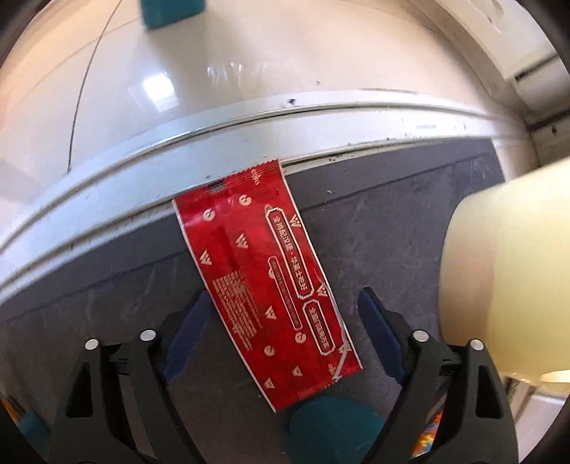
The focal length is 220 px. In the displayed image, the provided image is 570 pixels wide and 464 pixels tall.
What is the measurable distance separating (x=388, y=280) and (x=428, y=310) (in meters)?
0.059

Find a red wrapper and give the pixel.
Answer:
(265, 285)

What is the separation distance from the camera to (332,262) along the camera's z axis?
133 millimetres

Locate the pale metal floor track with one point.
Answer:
(177,142)

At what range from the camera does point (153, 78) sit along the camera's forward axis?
0.340 ft

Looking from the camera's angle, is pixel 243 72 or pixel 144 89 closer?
pixel 144 89

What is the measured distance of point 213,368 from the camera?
10.8cm

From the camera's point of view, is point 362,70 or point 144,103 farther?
point 362,70

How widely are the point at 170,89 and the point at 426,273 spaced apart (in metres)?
0.234

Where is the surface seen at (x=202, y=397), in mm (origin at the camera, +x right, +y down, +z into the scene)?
(-52, 106, 105)

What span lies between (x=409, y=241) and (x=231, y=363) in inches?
5.89

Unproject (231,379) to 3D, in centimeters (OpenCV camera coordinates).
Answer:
(-3.2, 8.9, 10.9)

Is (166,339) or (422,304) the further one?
(422,304)

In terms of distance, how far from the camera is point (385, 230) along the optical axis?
0.143 meters

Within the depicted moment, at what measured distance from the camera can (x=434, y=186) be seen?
0.162 meters

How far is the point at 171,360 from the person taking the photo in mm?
62

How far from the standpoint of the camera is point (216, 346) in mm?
111

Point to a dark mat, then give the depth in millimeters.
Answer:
[392, 228], 145 millimeters

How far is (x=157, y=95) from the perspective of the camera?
0.347 ft

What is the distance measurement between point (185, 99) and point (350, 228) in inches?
5.41
